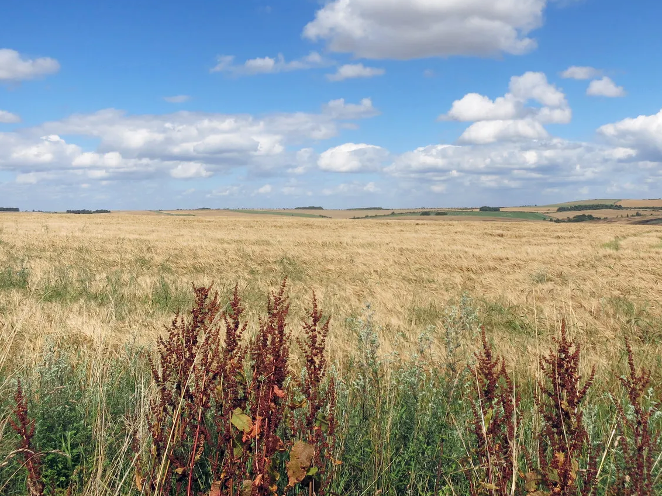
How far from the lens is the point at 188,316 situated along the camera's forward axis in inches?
353

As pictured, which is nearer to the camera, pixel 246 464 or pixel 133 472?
pixel 246 464

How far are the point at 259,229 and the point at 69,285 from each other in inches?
1205

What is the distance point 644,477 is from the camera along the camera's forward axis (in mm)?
2081

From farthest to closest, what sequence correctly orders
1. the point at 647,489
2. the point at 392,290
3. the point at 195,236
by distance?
the point at 195,236 → the point at 392,290 → the point at 647,489

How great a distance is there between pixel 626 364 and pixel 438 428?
339 centimetres

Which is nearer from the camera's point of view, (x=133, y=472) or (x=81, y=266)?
(x=133, y=472)

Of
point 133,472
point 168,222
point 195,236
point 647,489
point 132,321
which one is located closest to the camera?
point 647,489

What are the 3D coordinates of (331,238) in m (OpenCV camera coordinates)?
(0.12, -0.57, 31.25)

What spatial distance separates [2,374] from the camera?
15.7 ft

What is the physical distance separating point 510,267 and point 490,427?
16357mm

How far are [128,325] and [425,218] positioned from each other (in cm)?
6780

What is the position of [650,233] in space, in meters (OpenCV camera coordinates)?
(25.06, -1.12, 38.16)

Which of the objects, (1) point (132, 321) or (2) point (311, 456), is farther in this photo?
(1) point (132, 321)

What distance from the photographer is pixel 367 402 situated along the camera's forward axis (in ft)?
12.6

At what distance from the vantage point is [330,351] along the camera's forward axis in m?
5.74

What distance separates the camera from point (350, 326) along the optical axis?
7.28 meters

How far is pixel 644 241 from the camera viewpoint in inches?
1166

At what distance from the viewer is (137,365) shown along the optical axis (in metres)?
4.87

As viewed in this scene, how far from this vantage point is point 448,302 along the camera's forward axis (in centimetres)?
993

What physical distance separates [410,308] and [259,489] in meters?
7.33

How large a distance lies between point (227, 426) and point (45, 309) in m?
7.08

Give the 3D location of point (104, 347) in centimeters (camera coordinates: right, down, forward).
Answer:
(-250, 110, 600)
